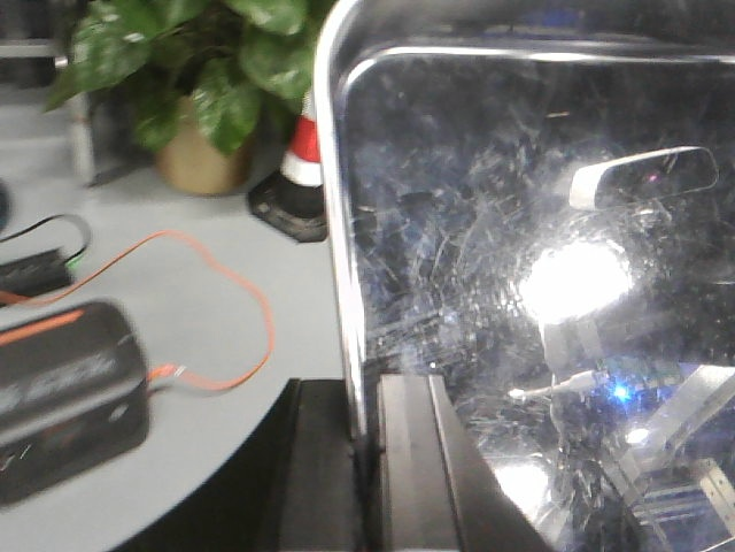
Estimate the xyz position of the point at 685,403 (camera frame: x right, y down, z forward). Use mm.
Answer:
(94, 43, 161)

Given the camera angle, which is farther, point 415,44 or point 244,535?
point 415,44

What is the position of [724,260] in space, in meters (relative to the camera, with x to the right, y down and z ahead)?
(0.113, 0.003, 0.174)

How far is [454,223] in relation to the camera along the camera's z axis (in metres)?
0.155

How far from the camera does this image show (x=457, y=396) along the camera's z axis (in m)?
0.146

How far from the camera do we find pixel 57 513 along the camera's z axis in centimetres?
95.3

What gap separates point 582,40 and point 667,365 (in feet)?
0.323

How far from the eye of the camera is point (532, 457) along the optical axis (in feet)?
0.483

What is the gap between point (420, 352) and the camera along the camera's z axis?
145 millimetres

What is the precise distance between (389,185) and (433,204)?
0.013 meters

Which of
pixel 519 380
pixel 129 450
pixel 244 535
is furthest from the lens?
pixel 129 450

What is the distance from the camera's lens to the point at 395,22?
0.508ft

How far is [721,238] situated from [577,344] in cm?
6.2

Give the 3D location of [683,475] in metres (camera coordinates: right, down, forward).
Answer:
(0.092, 0.062, 0.158)

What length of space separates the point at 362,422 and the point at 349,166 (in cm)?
7.4

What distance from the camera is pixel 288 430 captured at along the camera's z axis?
94mm

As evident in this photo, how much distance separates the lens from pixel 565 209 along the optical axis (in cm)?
16.3

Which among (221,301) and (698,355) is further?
(221,301)

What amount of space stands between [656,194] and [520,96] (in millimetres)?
51

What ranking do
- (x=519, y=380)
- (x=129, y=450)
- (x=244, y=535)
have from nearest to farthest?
(x=244, y=535), (x=519, y=380), (x=129, y=450)

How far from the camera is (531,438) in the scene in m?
0.148

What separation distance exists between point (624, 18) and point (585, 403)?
0.119 meters
